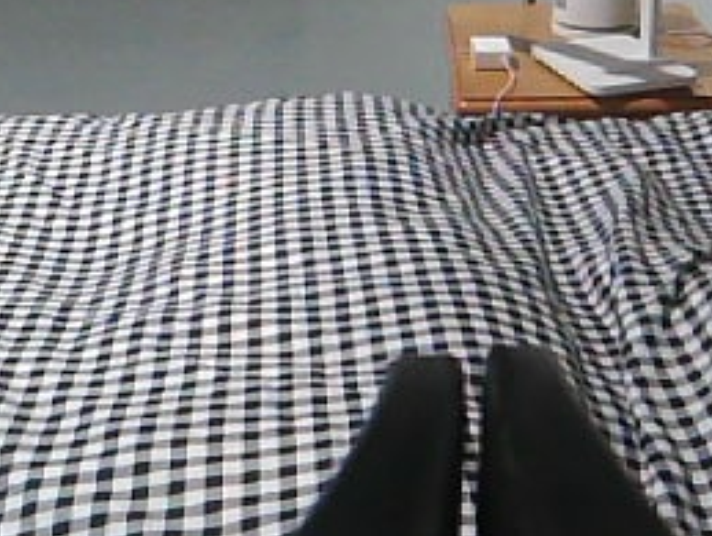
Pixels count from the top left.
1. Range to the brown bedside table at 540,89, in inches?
Roughly 68.2 inches.
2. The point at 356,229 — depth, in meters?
The point at 356,229 sits about 1.134 meters away.
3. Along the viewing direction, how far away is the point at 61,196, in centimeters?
128.3 centimeters from the camera.
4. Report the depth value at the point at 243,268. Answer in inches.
42.7 inches.
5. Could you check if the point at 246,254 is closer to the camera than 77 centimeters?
no
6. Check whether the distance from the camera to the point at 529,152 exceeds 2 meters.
no
